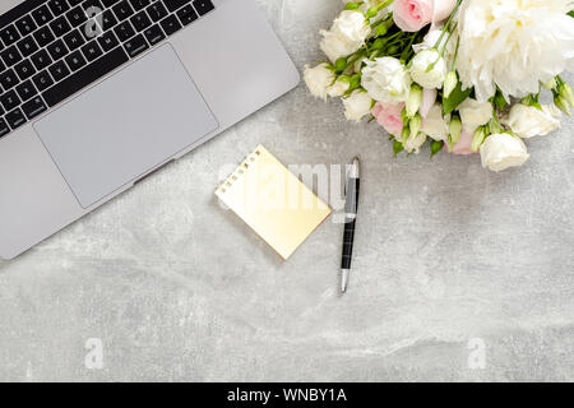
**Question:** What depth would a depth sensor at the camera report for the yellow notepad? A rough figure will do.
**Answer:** 85 centimetres

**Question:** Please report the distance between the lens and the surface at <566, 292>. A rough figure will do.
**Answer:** 85 centimetres

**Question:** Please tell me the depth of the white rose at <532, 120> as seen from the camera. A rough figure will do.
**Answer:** 77 centimetres

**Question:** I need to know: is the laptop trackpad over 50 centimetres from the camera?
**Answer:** yep

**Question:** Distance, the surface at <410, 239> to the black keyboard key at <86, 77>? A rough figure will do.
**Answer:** 36 centimetres

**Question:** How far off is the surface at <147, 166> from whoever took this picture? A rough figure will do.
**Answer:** 82 centimetres

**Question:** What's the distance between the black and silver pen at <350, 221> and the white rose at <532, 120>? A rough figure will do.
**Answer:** 20 centimetres

